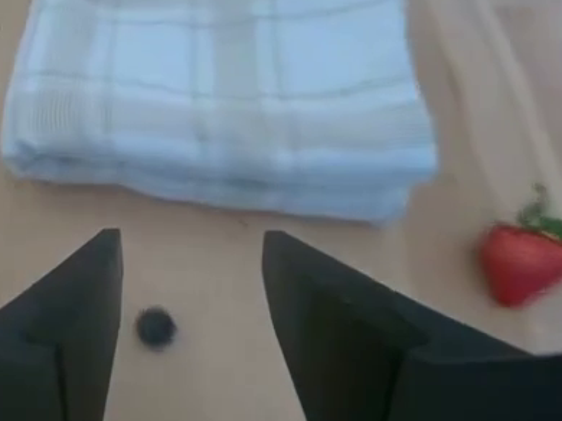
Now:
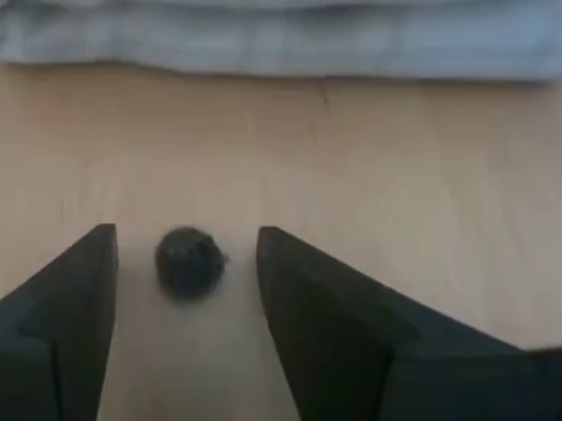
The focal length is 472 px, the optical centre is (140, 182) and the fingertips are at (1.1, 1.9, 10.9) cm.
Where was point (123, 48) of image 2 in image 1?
[121, 180]
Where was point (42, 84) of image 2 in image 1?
[63, 194]
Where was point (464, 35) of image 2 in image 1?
[327, 199]
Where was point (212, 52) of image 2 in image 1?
[178, 190]
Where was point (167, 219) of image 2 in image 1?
[144, 298]
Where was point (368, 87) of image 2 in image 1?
[272, 215]
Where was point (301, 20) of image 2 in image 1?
[233, 183]
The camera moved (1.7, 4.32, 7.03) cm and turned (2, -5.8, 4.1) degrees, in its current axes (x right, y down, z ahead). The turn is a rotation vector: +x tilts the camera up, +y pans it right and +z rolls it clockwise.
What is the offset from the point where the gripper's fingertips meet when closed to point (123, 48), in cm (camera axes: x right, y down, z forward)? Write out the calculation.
In image 1: (121, 180)
Lens distortion: small
Without the rotation = (121, 180) rotated by (-2, 5.8, -4.1) degrees = (169, 196)
Parallax in y = 196 - 48 = 148 px
Pixels from centre = 196 - 182 = 14 px
Depth = (focal length · move down - pixels from centre · move ahead) / parallax = (472 · 4.32 - 14 · 7.03) / 148 = (2039.04 - 98.42) / 148 = 1940.62 / 148 = 13.1 cm
Right of the camera = (x - centre x) · depth / focal length = (123 - 140) · 13.1 / 472 = -0.5 cm
Down from the camera = (y - centre y) · depth / focal length = (48 - 182) · 13.1 / 472 = -3.7 cm
From the fingertips = (right, down, depth) - fingertips = (-0.5, -3.7, 13.1) - (1.1, 1.9, 10.9) = (-1.6, -5.6, 2.2) cm
Is that point where the fingertips would close? no
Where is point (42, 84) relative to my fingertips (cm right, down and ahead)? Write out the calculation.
In image 1: (63, 194)
Lens distortion: small
Without the rotation = (63, 194) rotated by (-2, 5.8, -4.1) degrees = (113, 214)
Parallax in y = 214 - 84 = 130 px
Pixels from centre = 214 - 182 = 32 px
Depth = (focal length · move down - pixels from centre · move ahead) / parallax = (472 · 4.32 - 32 · 7.03) / 130 = (2039.04 - 224.96) / 130 = 1814.08 / 130 = 14.0 cm
Right of the camera = (x - centre x) · depth / focal length = (42 - 140) · 14.0 / 472 = -2.9 cm
Down from the camera = (y - centre y) · depth / focal length = (84 - 182) · 14.0 / 472 = -2.9 cm
From the fingertips = (right, down, depth) - fingertips = (-2.9, -2.9, 14.0) - (1.1, 1.9, 10.9) = (-4.0, -4.8, 3.1) cm
Is that point where the fingertips would close? no
